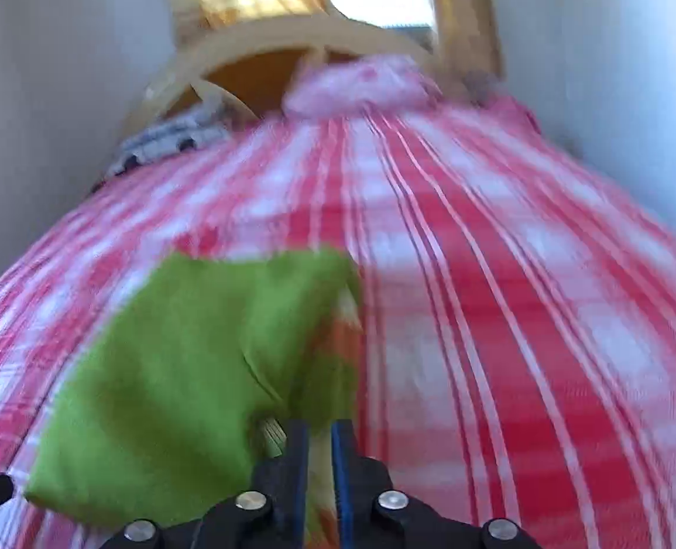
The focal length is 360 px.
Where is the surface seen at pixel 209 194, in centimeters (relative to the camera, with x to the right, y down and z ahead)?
(-24.4, -16.2, 66.3)

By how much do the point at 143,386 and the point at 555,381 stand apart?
269 millimetres

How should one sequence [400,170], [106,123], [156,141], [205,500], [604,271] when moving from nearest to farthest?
[205,500] < [604,271] < [400,170] < [156,141] < [106,123]

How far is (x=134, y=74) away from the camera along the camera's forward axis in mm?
1460

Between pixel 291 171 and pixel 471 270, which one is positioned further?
pixel 291 171

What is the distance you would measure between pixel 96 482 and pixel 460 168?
1.994ft

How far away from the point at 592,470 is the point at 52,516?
1.095 feet

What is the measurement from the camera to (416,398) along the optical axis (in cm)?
20.1

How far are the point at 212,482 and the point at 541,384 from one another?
0.661 feet

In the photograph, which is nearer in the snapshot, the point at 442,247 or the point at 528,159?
the point at 442,247

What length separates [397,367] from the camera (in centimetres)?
22.5

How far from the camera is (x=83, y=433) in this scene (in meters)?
0.167

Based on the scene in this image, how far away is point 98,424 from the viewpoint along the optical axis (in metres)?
0.172

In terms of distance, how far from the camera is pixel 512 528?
5.5cm

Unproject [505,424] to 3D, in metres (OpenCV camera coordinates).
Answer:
(0.095, 0.079, 0.173)

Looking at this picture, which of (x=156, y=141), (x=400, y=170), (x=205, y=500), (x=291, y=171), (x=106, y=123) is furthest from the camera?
(x=106, y=123)

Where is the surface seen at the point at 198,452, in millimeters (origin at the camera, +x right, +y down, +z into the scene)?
(-77, 96, 171)

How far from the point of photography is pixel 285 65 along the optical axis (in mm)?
1446

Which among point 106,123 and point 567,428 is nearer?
point 567,428

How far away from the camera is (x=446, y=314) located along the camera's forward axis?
265mm

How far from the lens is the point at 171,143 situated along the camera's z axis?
1.325 meters

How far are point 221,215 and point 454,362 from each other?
437mm

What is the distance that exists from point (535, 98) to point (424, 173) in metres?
1.530
